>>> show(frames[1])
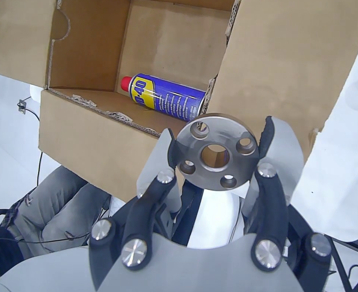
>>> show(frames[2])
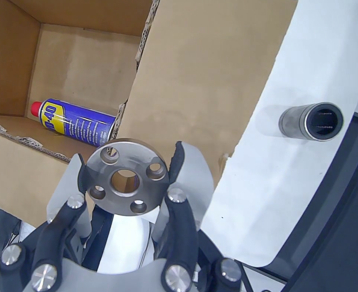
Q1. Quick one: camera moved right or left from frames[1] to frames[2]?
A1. right

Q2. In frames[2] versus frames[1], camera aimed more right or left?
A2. right

